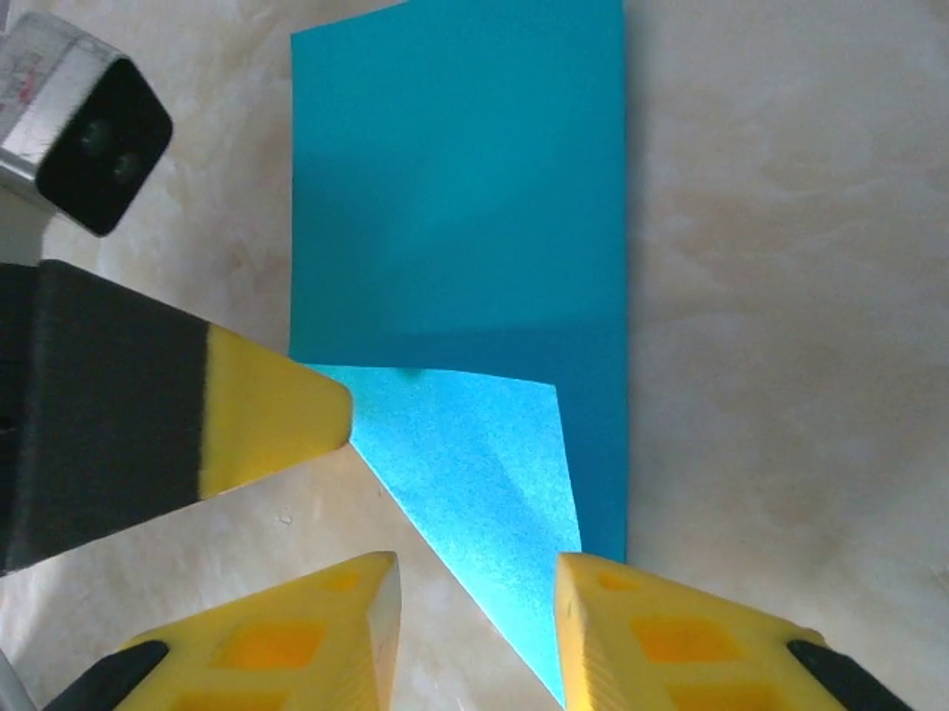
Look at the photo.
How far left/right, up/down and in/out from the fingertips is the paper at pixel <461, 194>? The move is 0.004 meters to the left, 0.041 meters up and 0.112 meters forward.
